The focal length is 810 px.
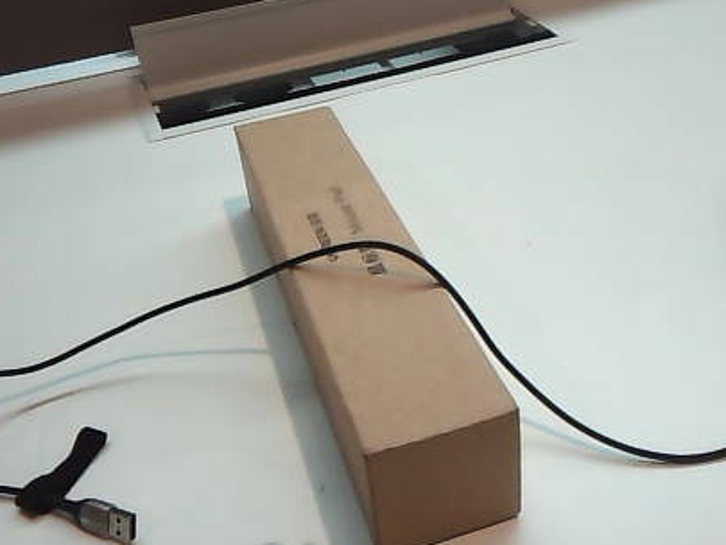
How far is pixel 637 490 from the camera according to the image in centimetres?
37.0

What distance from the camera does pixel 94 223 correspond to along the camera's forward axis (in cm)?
57.5

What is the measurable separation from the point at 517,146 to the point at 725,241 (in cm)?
17.2

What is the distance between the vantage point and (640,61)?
709 millimetres

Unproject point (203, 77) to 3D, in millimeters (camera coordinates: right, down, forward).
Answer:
(-148, -181, 753)

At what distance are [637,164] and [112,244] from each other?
14.66 inches

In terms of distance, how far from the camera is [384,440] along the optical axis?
318 mm

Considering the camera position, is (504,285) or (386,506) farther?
(504,285)

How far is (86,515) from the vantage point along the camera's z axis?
0.37 meters

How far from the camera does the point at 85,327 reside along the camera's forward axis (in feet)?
1.60

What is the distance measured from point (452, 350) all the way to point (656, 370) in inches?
5.40

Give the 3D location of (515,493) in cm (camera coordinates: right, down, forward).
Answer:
(6.6, 9.5, 35.3)

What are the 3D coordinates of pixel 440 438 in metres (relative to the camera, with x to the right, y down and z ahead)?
(0.030, 0.065, 0.319)

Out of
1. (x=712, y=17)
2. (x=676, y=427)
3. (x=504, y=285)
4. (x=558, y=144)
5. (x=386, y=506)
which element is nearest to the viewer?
(x=386, y=506)

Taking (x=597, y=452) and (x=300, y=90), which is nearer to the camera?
(x=597, y=452)

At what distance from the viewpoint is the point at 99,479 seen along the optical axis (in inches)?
15.67

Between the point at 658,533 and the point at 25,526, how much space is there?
0.929 feet

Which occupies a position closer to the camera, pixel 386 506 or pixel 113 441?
pixel 386 506

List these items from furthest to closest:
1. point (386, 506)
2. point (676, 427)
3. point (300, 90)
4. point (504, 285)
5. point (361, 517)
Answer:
point (300, 90)
point (504, 285)
point (676, 427)
point (361, 517)
point (386, 506)

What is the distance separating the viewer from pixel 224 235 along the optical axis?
0.55 meters

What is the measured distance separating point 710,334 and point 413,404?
0.668 feet

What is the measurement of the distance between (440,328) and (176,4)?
51.5 centimetres

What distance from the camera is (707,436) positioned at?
0.39 metres
